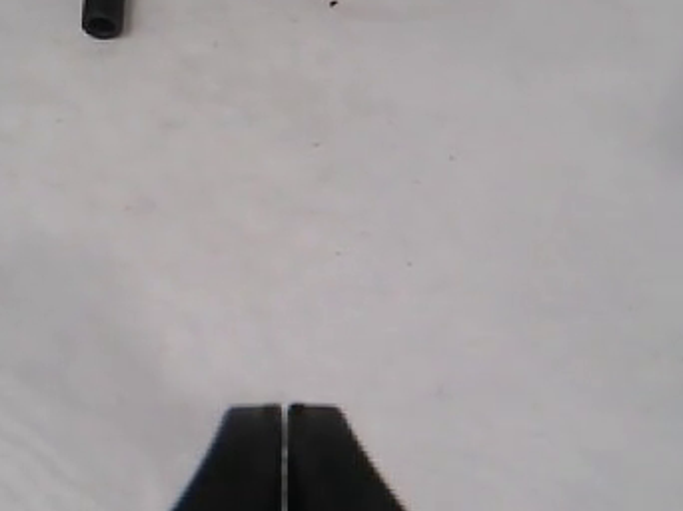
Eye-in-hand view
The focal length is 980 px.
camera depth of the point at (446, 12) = 45.1 cm
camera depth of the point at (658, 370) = 38.5 cm
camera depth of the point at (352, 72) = 43.4 cm
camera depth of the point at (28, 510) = 34.8 cm
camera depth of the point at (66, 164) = 40.7 cm
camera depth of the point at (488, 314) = 38.9 cm
